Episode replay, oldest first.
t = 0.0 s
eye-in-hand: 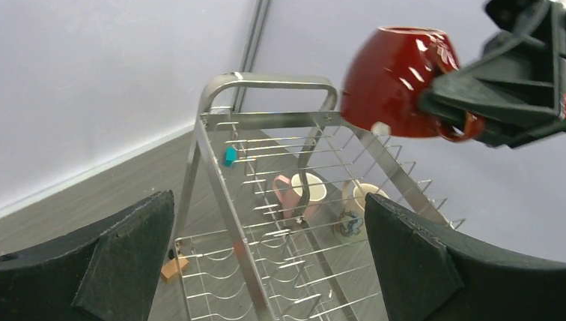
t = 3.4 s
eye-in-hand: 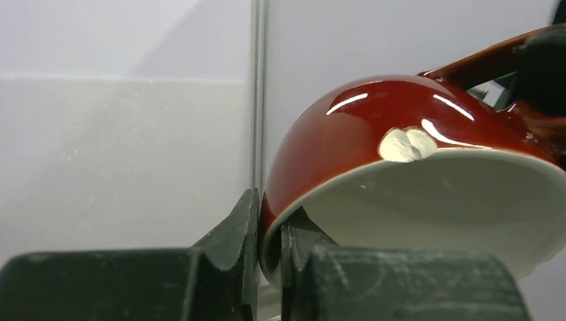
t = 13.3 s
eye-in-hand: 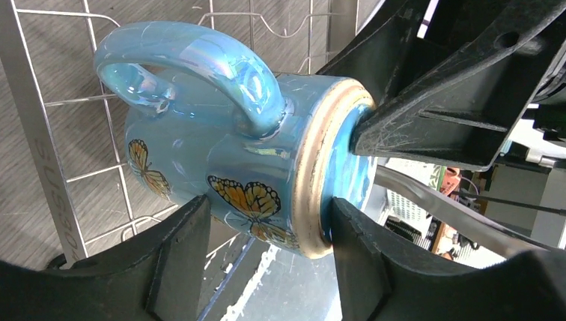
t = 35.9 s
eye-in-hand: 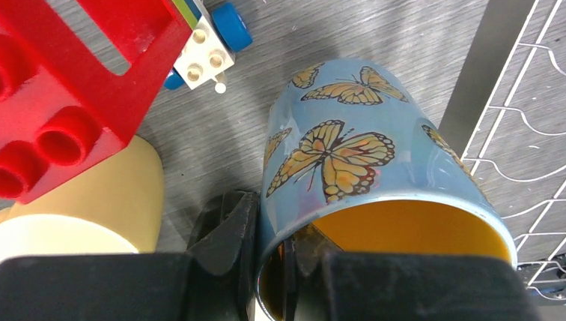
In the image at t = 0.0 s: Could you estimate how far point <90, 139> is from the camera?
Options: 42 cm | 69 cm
69 cm
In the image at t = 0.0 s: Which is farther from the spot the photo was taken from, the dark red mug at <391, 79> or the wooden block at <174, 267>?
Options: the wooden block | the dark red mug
the wooden block
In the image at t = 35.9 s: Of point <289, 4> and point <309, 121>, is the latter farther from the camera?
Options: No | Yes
No
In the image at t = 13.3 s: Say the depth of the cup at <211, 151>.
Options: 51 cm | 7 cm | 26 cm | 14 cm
14 cm
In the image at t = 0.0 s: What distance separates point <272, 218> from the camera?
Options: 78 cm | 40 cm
78 cm
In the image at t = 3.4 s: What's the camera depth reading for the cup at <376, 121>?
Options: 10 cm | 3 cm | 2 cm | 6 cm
10 cm
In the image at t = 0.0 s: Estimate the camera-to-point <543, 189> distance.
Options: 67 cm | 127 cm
67 cm
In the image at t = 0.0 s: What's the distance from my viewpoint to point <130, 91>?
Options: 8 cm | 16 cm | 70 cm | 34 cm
70 cm
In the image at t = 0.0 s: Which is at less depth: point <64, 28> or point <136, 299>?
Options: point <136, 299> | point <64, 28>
point <136, 299>
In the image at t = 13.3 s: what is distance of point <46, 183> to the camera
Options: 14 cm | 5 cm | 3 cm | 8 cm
14 cm
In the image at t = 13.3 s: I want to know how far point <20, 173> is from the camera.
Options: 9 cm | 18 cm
18 cm
